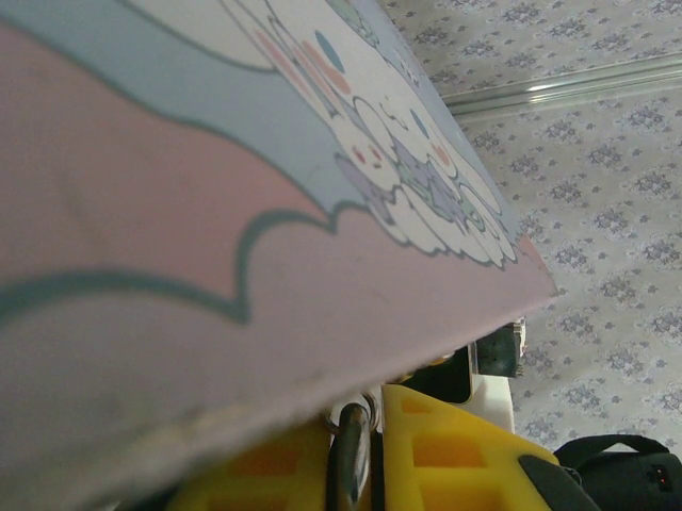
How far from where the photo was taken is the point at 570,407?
67.6cm

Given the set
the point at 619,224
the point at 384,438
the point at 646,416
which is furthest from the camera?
the point at 619,224

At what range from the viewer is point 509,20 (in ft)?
2.00

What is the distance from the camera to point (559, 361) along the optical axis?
0.69 meters

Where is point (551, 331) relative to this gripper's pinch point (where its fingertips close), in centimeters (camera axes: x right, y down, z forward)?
(34.7, 9.3, 61.3)

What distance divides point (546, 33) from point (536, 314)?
45.1 cm

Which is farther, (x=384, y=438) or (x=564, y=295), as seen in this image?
(x=564, y=295)

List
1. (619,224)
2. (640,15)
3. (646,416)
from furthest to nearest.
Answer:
1. (619,224)
2. (646,416)
3. (640,15)

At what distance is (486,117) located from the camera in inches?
31.80

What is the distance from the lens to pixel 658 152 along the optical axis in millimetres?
688

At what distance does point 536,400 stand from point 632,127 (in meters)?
0.49

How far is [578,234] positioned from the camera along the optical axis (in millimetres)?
716

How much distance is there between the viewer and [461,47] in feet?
2.19

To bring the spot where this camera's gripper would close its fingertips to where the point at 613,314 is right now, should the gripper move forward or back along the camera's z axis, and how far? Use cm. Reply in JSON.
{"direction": "forward", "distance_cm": 58.4}

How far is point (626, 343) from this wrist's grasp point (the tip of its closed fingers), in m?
0.73

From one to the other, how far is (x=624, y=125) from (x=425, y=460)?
83.8cm

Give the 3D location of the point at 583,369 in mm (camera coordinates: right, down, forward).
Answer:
(389, 187, 679)

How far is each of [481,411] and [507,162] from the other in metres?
0.69

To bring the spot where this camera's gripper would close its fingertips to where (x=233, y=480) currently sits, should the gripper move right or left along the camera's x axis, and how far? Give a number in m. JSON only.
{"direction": "left", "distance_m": 0.017}

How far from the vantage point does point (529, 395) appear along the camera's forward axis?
701 mm

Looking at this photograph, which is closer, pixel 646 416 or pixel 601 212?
pixel 646 416

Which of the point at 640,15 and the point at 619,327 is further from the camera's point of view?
the point at 619,327

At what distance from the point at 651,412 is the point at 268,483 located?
2.563ft

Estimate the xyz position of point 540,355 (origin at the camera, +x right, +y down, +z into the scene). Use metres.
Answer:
(0.330, 0.168, 0.706)

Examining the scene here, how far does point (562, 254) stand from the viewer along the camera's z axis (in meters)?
0.72

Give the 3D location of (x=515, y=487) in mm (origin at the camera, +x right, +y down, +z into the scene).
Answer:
(23, 31, 56)

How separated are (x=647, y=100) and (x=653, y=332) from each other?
0.39 metres
